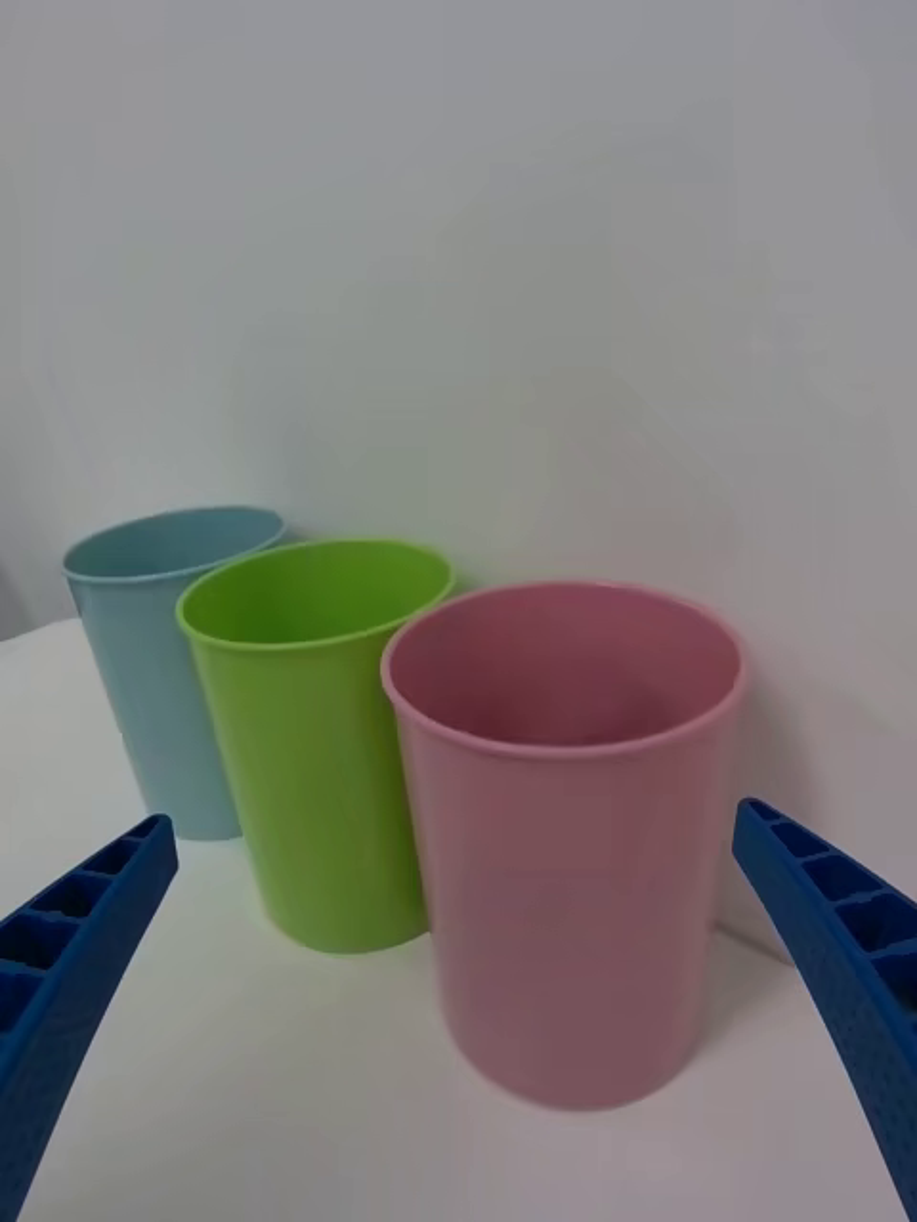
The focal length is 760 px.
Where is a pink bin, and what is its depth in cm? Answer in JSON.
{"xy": [574, 841], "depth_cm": 29.6}
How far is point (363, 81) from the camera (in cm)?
41.8
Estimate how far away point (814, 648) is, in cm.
36.5
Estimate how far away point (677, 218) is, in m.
0.336
